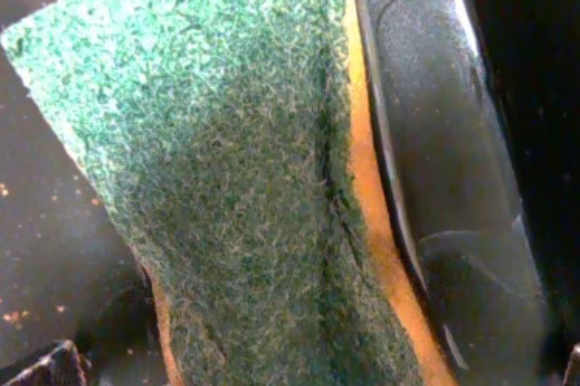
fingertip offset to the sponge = 2.1 cm to the left, 5.5 cm up, 0.8 cm forward
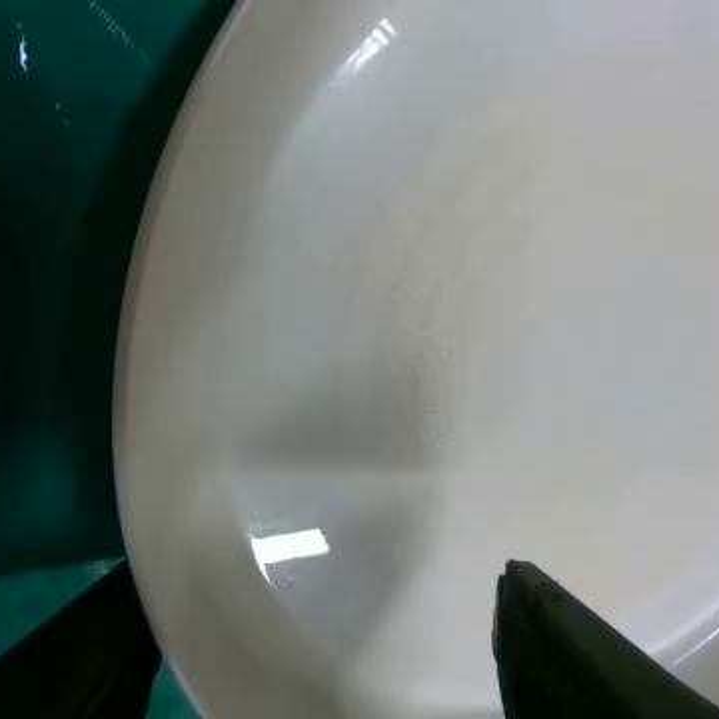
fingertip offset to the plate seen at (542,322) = 3.9 cm to the right, 2.7 cm up, 3.7 cm forward
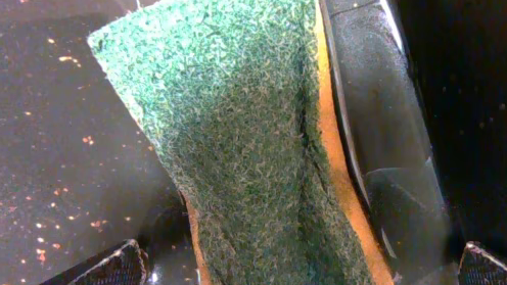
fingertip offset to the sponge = 2.1 cm to the left, 5.5 cm up, 1.1 cm forward
